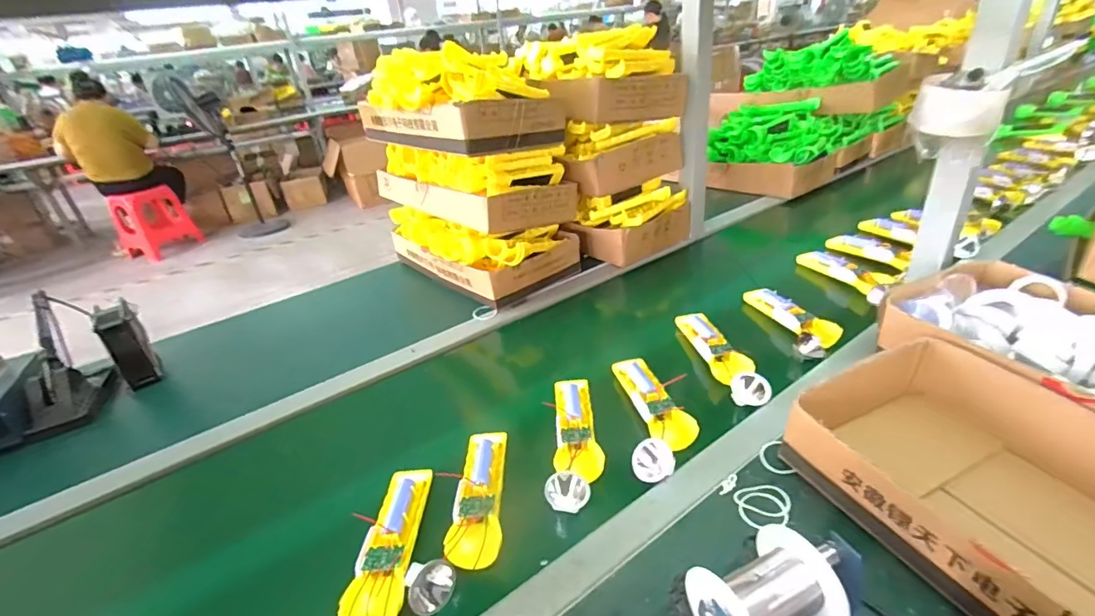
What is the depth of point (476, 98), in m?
0.814
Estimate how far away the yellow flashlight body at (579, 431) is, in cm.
58.2
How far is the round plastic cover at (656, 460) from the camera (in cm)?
52.7
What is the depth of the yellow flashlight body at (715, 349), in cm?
69.4
